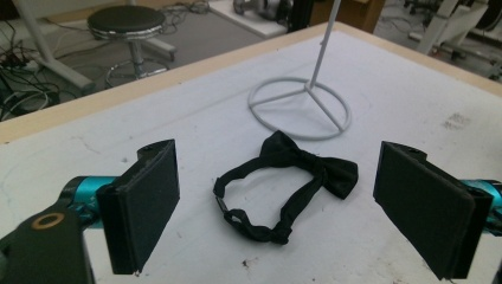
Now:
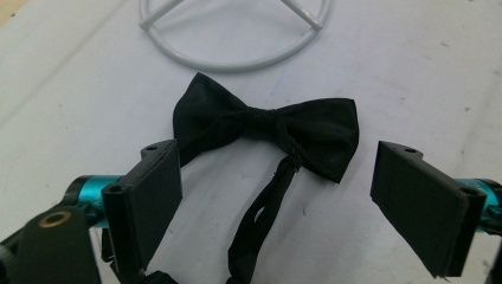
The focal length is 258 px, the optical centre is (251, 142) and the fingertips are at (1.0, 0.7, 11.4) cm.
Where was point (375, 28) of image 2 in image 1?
[372, 140]
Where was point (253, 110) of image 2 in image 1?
[305, 152]
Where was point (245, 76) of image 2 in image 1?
[299, 140]
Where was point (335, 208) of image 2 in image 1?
[341, 212]
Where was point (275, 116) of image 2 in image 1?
[316, 157]
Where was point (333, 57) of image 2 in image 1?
[348, 145]
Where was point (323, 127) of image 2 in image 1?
[340, 170]
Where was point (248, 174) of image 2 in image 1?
[294, 183]
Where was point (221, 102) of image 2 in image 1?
[288, 144]
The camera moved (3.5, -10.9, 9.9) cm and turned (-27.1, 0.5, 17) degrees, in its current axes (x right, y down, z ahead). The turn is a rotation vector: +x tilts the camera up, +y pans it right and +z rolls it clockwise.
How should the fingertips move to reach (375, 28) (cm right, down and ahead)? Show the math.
In image 1: (372, 140)
Lens distortion: small
Corrected for the turn = (372, 140) rotated by (27.1, -0.5, -17) degrees = (362, -34)
Disparity in y = -34 - 28 = -62 px
Pixels from centre = -34 - 142 = -176 px
Depth = (focal length * move down - pixels from centre * move ahead) / disparity = (258 * (-10.9) - (-176) * 9.9) / (-62) = (-2812.2 - (-1742.4)) / (-62) = -1069.8 / (-62) = 17.3 cm
Right of the camera: about 8.5 cm
Down from the camera: about -7.7 cm
From the fingertips = (right, down, depth) - fingertips = (8.5, -7.7, 17.3) - (1.0, 0.7, 11.4) = (7.5, -8.4, 5.9) cm
Between the fingers? no
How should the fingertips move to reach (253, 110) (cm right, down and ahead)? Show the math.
In image 1: (305, 152)
Lens distortion: small
Corrected for the turn = (305, 152) rotated by (27.1, -0.5, -17) degrees = (290, 5)
Disparity in y = 5 - 110 = -105 px
Pixels from centre = 5 - 142 = -137 px
Depth = (focal length * move down - pixels from centre * move ahead) / disparity = (258 * (-10.9) - (-137) * 9.9) / (-105) = (-2812.2 - (-1356.3)) / (-105) = -1455.9 / (-105) = 13.9 cm
Right of the camera = (x - centre x) * depth / focal length = (253 - 251) * 13.9 / 258 = 0.1 cm
Down from the camera = (y - centre y) * depth / focal length = (110 - 142) * 13.9 / 258 = -1.7 cm
From the fingertips = (right, down, depth) - fingertips = (0.1, -1.7, 13.9) - (1.0, 0.7, 11.4) = (-0.9, -2.4, 2.5) cm
Between the fingers? no
